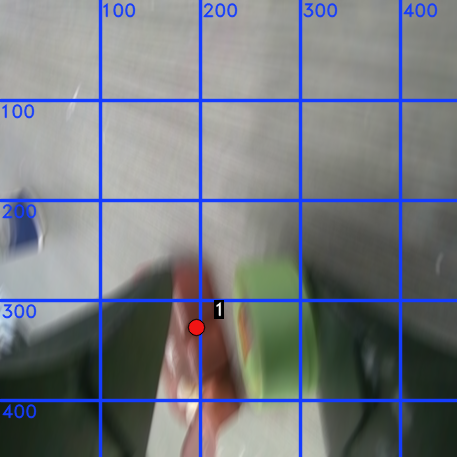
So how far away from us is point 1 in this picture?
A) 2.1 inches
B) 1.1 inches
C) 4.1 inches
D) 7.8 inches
D

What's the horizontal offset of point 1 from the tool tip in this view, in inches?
Left: 0.8 inches

